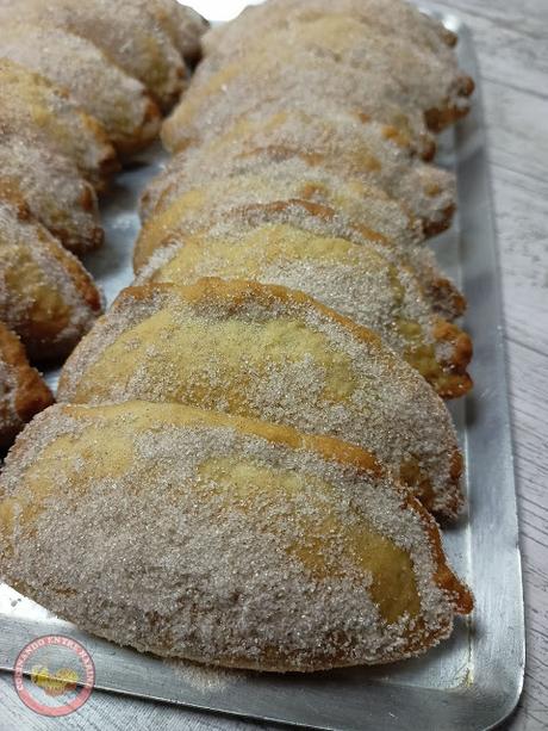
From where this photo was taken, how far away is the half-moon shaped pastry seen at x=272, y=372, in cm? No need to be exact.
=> 36
